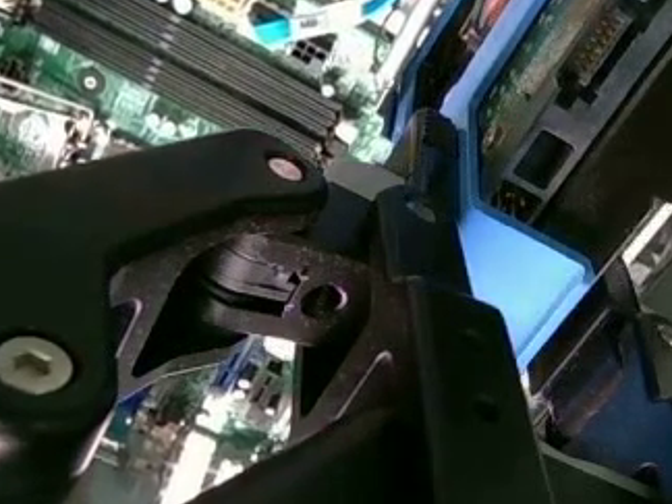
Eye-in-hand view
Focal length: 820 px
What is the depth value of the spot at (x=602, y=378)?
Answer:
12.4 cm
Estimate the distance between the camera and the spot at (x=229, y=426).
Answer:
46.4 cm
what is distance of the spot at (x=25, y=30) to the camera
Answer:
36.2 cm
